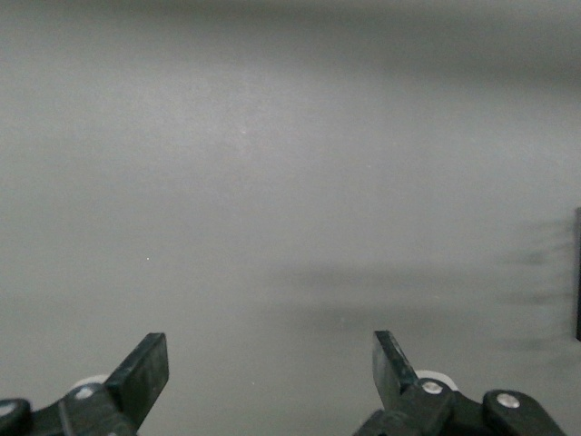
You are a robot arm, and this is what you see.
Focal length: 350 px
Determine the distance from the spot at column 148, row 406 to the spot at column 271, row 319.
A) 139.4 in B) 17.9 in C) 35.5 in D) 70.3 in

B)

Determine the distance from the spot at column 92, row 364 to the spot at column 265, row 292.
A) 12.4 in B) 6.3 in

A)

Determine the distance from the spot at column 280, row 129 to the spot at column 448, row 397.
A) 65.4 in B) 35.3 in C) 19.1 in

C)

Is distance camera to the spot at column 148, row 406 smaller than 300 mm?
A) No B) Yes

B)

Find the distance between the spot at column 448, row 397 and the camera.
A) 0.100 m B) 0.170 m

A)

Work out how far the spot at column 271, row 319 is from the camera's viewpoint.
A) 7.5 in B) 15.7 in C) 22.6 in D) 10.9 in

C)

